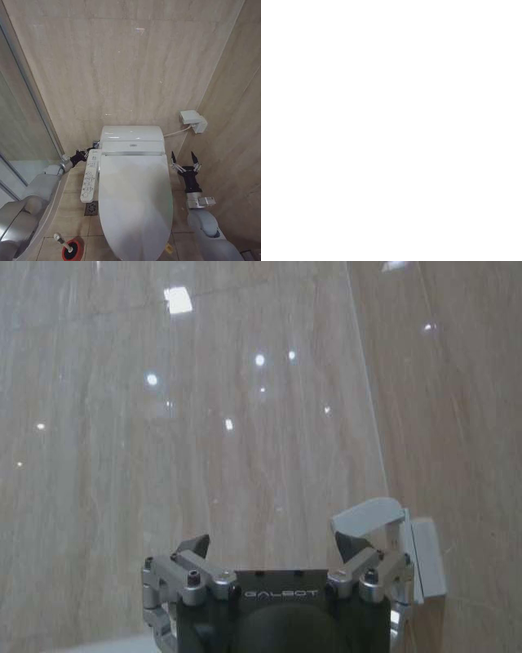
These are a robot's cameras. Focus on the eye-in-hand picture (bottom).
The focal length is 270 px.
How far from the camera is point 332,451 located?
572 millimetres

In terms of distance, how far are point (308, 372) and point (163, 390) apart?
341mm

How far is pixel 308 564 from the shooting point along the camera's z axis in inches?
21.06

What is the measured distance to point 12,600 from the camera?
0.544 metres

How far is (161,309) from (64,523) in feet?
1.439

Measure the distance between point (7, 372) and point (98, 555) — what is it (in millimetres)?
430

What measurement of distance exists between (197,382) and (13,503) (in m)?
0.449

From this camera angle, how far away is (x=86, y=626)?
0.539 meters

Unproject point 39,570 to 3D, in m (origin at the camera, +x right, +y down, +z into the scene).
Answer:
(-0.472, 0.171, 0.555)

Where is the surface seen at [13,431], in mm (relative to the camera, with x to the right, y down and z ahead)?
(-578, -57, 608)

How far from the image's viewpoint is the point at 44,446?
597mm

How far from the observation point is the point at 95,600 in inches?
21.53

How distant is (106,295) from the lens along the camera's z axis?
67.8 cm

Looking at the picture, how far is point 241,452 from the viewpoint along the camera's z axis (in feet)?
1.878

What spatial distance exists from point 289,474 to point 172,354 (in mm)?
354

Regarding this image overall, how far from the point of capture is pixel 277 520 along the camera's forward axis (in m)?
0.557

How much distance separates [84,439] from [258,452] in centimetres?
40.0

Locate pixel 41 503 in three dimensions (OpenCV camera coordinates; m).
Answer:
(-0.487, 0.067, 0.576)
